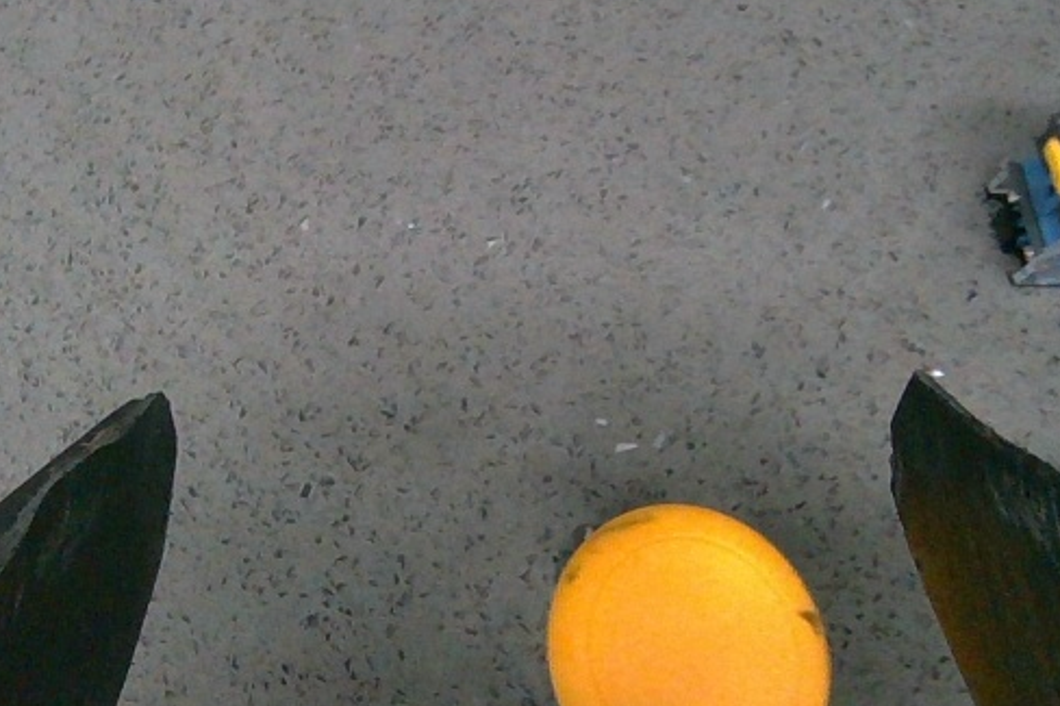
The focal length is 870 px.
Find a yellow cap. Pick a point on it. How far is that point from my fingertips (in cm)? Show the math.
Where the fingertips would meet: pixel (525, 389), depth ≈ 10.2 cm
Yellow cap: pixel (689, 626), depth ≈ 11.6 cm
Forward = object depth − fingertip depth = 11.6 − 10.2 = 1.4 cm
Right of the fingertips ≈ 2.4 cm
Down from the fingertips ≈ 3.5 cm
Distance = √(forward² + right² + down²) = √(1.4² + 2.4² + 3.5²) = 4.5 cm
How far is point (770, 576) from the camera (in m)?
0.119
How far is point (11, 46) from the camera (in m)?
0.270
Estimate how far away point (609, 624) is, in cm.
11.8
